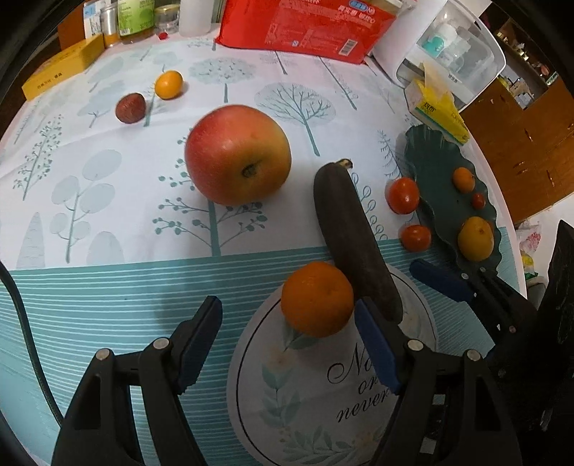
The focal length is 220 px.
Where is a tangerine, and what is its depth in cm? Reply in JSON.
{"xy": [318, 298], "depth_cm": 11.8}
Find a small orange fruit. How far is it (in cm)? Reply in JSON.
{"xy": [168, 84], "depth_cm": 15.7}
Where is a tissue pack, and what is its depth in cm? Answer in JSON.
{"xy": [439, 107], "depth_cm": 26.4}
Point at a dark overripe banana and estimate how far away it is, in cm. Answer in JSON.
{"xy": [353, 238], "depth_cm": 14.4}
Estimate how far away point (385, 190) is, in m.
0.210
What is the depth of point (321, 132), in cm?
21.1
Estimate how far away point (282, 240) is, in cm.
16.2
